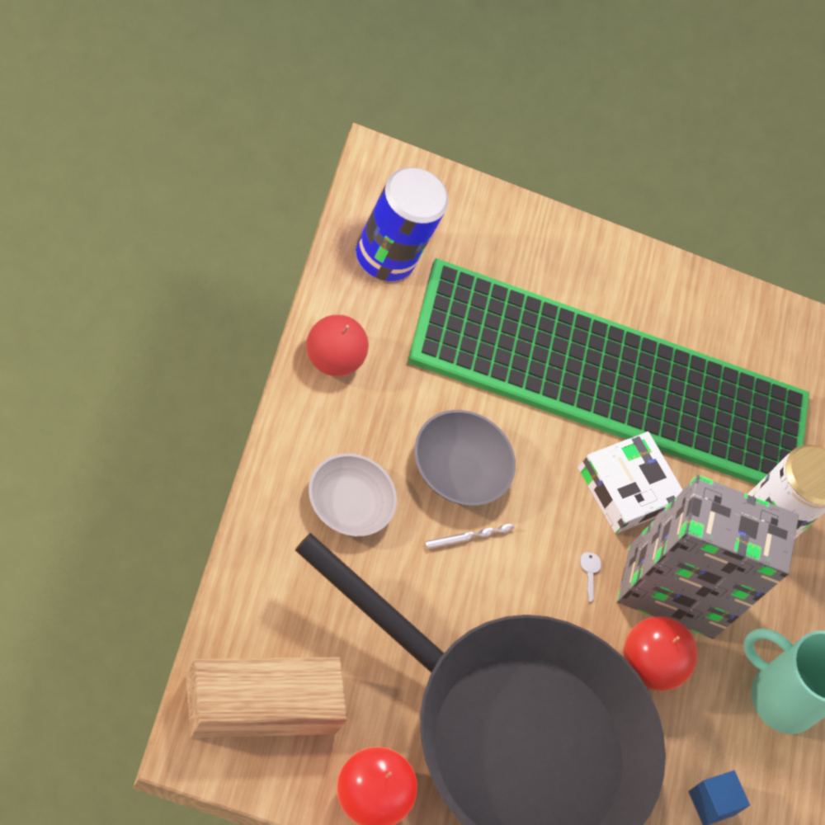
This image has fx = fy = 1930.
[INFO] farthest of the box at <630, 482> and pixel <159, 139>: Pixel <159, 139>
[INFO] depth reading for the key at <590, 569>: 1.9 metres
[INFO] sensor-to-block at <266, 697> distance: 1.7 metres
